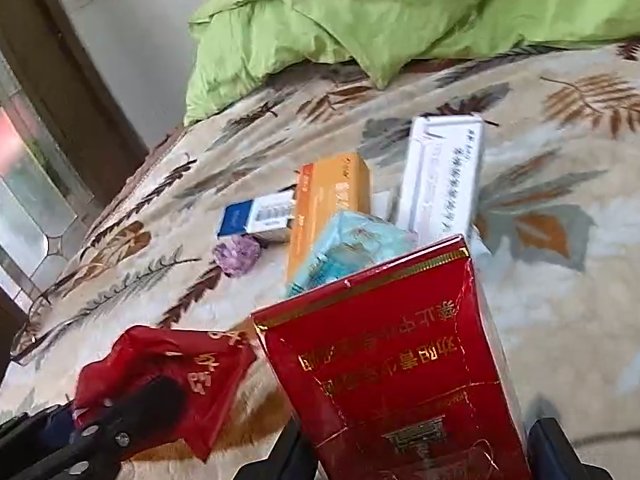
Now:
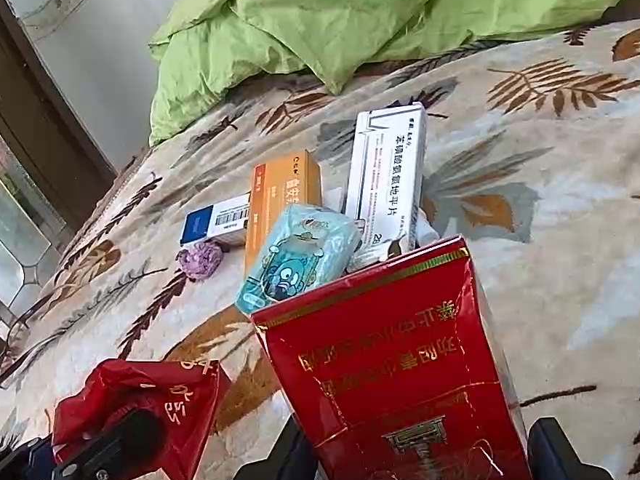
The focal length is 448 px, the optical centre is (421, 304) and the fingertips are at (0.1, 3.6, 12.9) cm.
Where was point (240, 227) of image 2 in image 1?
[282, 225]
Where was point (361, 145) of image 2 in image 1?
[416, 153]
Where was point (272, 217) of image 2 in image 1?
[319, 222]
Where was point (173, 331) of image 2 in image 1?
[206, 327]
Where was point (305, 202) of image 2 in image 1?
[356, 209]
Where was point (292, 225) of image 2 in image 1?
[342, 232]
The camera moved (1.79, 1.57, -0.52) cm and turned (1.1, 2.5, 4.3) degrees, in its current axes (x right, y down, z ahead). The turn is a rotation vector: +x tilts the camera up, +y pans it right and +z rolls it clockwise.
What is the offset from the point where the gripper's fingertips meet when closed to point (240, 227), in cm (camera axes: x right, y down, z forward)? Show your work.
Same point in image 1: (282, 225)
Lens distortion: too large to triangulate
Depth by eye ≈ 32.7 cm
Right of the camera ≈ -14.2 cm
Down from the camera ≈ -6.1 cm
Offset = (right, down, depth) - fingertips = (-14.2, -6.1, 32.7) - (0.1, 3.6, 12.9) = (-14.3, -9.7, 19.8) cm
Is that point where the fingertips would close? no
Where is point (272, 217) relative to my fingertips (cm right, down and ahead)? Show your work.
Same point in image 1: (319, 222)
Lens distortion: too large to triangulate
Depth by eye ≈ 29.2 cm
Right of the camera ≈ -10.2 cm
Down from the camera ≈ -6.0 cm
Offset = (right, down, depth) - fingertips = (-10.2, -6.0, 29.2) - (0.1, 3.6, 12.9) = (-10.3, -9.6, 16.3) cm
Is that point where the fingertips would close? no
